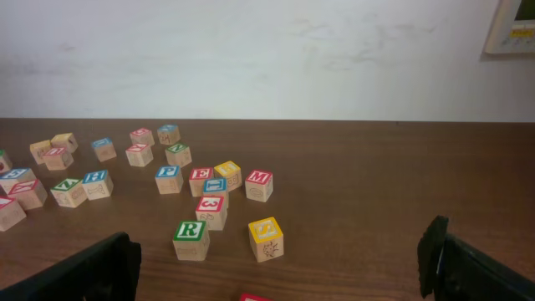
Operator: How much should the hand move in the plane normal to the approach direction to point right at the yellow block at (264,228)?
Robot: left by 0.1 inches; down by 5.1 inches
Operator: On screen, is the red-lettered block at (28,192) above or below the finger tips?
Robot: above
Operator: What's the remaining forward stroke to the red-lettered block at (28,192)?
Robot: 9.7 inches
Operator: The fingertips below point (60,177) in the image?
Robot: yes
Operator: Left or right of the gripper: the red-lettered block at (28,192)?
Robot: left
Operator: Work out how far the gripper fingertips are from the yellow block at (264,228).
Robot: 8.1 inches
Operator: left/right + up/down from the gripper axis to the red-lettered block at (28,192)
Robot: left by 13.2 inches; down by 5.6 inches
